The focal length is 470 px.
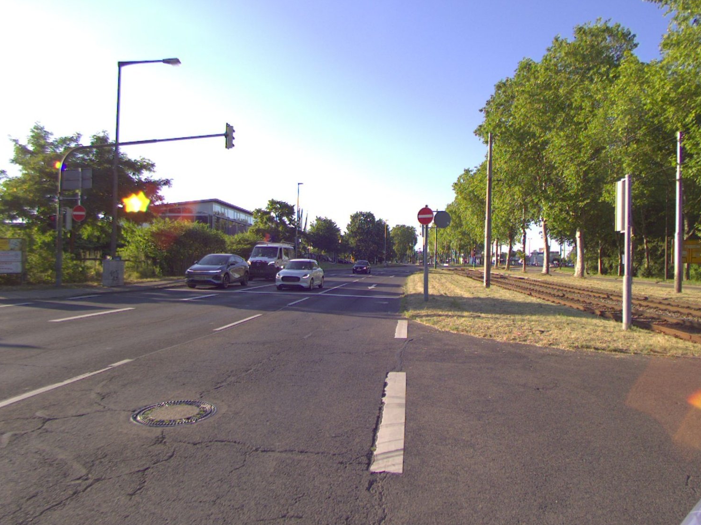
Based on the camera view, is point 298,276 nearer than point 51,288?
No

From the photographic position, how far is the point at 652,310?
15.2 metres

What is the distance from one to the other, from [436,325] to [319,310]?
4.08 meters

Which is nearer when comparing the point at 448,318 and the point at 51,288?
the point at 448,318

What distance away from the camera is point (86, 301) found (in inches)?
568

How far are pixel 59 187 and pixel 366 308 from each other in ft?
42.9

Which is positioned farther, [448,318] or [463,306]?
[463,306]

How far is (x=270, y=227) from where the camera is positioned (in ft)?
183

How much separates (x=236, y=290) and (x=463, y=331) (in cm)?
1263

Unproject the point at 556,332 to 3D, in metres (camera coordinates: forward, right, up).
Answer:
(9.22, 4.05, -1.33)

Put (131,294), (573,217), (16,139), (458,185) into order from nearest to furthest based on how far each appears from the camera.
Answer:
(131,294) < (16,139) < (573,217) < (458,185)

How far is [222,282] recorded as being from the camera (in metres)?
22.3

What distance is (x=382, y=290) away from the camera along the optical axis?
75.1ft

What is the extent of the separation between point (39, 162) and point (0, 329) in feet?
49.2

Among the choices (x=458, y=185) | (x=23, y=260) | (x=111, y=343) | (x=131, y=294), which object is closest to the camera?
(x=111, y=343)

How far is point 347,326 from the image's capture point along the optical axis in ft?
34.1

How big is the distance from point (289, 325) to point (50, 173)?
718 inches

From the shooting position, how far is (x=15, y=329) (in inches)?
346

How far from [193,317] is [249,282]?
15167 millimetres

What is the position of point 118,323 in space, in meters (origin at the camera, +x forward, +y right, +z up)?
(9.97, -4.97, -1.26)

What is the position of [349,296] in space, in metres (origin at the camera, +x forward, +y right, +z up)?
(19.04, -0.04, -1.32)

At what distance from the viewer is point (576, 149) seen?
34872 millimetres

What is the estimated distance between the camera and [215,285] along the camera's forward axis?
23449 millimetres
